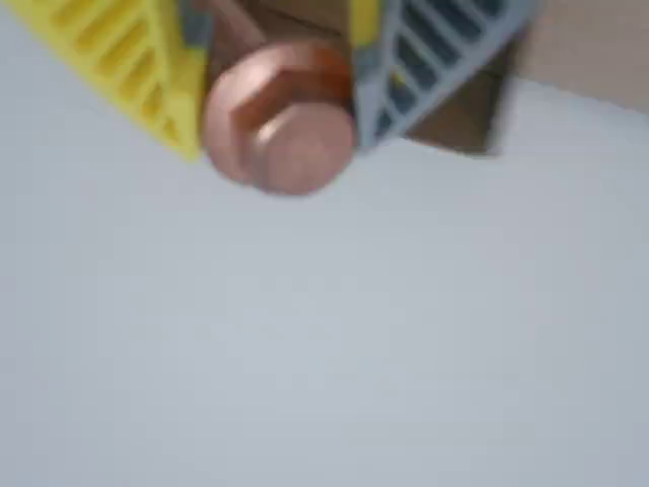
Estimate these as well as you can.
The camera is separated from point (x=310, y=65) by 0.084 m.
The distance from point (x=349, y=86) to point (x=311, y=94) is 0.007 m.
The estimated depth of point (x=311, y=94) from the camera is 0.084 m.
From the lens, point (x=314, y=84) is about 0.084 m away.
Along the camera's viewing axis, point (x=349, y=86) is 0.086 m out.
